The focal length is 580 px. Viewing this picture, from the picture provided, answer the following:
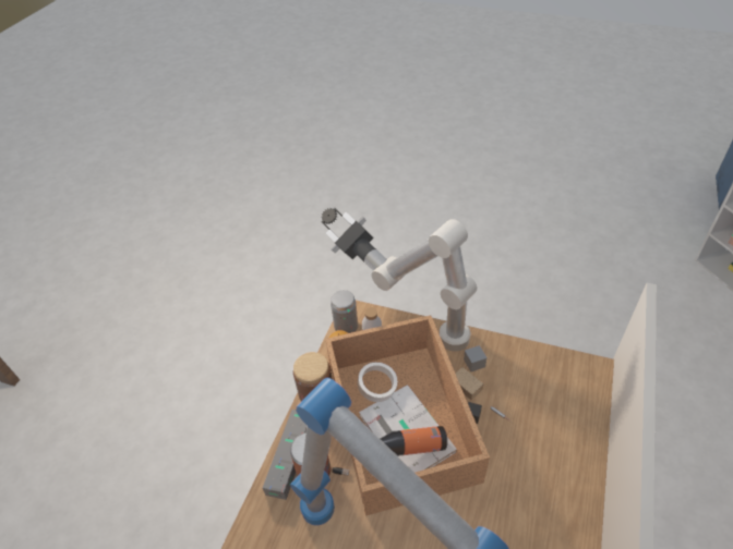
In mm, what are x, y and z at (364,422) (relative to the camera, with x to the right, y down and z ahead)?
(-3, 342, 1345)

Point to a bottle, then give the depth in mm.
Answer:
[417, 440], 1220 mm

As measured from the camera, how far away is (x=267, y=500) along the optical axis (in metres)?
1.24

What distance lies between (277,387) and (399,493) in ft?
6.06

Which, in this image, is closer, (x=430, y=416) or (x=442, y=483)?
(x=442, y=483)

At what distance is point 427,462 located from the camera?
1.25 meters

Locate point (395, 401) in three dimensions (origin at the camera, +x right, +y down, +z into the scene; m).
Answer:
(0.068, 0.298, 1.362)

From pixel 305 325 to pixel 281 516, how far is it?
5.183 feet

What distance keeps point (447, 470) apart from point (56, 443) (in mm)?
1933

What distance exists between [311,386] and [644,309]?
73.7cm

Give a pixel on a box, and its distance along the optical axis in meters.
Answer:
(469, 383), 1.372 meters

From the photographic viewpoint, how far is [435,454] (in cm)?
126.5

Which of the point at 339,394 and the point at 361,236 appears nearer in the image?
the point at 339,394

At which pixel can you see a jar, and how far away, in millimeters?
(344, 312), 1453 millimeters

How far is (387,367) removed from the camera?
1.39m

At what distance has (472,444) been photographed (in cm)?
121.6

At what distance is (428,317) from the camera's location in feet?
4.59

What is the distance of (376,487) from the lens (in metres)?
1.12

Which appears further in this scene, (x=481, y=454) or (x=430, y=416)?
(x=430, y=416)

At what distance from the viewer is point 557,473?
1238 millimetres
